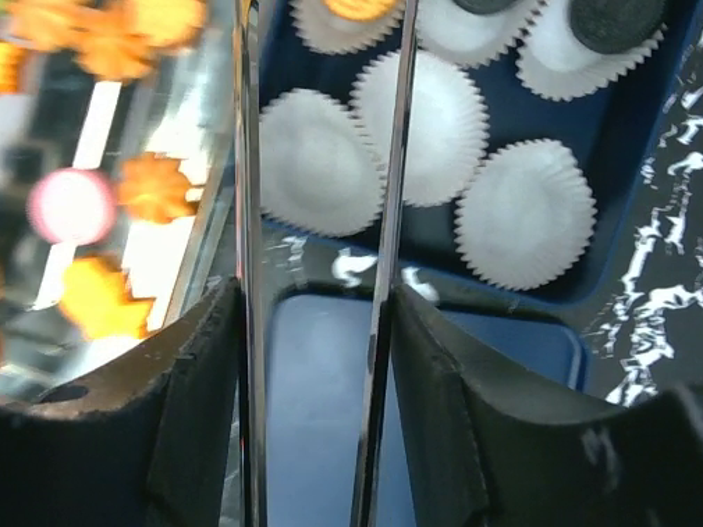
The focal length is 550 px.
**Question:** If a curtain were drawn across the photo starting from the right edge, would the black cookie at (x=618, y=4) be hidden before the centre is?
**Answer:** Yes

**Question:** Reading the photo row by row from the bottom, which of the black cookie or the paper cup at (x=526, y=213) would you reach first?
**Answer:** The paper cup

